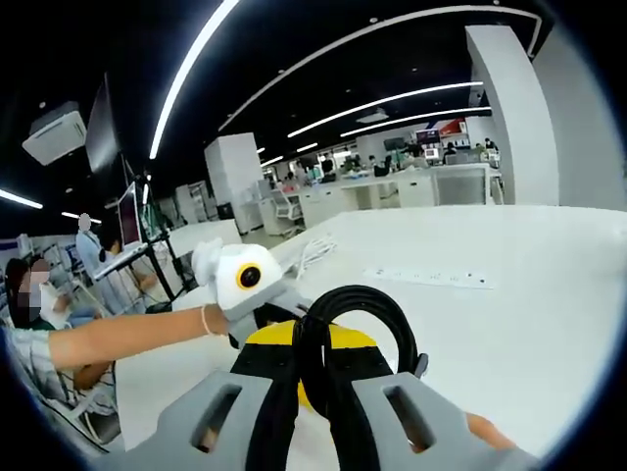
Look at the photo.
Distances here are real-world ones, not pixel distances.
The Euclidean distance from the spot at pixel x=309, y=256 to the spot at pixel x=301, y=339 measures forty-seven centimetres.
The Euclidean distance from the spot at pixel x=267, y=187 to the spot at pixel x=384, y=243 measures three hundred sixty-four centimetres.
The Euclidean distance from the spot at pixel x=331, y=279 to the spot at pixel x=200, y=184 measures five hundred fifty-one centimetres.
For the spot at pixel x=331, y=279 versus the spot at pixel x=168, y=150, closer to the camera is the spot at pixel x=331, y=279.
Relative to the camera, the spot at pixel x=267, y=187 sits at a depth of three hundred ninety-three centimetres.
